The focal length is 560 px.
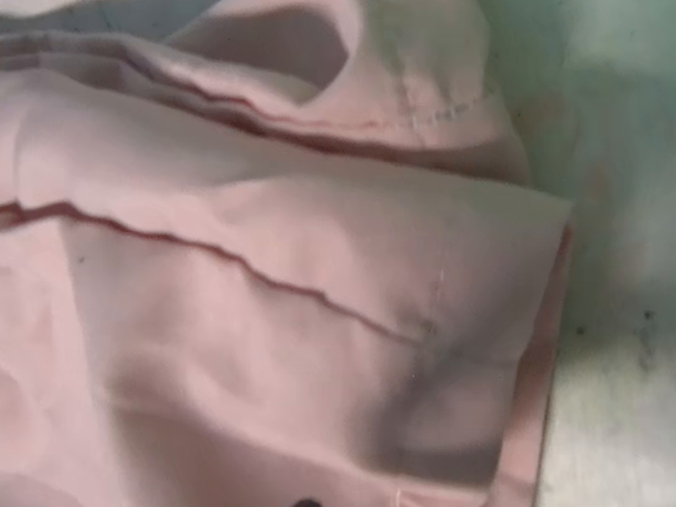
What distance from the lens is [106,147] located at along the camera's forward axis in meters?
0.13

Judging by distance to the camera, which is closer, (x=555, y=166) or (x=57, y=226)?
(x=555, y=166)

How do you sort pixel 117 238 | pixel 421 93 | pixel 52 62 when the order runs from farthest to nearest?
pixel 52 62, pixel 117 238, pixel 421 93

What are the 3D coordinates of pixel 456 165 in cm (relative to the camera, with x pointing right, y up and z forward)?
(2.3, 1.6, 10.7)

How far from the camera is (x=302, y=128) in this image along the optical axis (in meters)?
0.12

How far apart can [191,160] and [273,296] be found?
30mm

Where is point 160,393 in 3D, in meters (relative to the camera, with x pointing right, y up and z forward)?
(-0.034, -0.027, 0.136)

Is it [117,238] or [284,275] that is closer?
[284,275]

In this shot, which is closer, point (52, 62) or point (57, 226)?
point (57, 226)

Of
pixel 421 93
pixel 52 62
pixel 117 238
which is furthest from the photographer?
pixel 52 62

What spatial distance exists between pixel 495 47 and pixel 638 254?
0.160ft

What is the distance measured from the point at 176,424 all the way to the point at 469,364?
0.07m

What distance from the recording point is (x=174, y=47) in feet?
0.48

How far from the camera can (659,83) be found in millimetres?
91

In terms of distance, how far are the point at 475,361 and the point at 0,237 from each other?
11.9 cm

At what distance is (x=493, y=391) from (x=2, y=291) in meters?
0.13

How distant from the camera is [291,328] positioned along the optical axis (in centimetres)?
11.6

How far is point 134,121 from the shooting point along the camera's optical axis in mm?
134

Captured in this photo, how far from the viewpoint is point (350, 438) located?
11.4cm

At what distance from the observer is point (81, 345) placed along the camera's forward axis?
0.15 m

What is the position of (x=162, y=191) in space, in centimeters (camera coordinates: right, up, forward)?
(-3.2, 1.2, 12.5)

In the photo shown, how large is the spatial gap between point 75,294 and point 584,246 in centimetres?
10.8

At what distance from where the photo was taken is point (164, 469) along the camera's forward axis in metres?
0.14
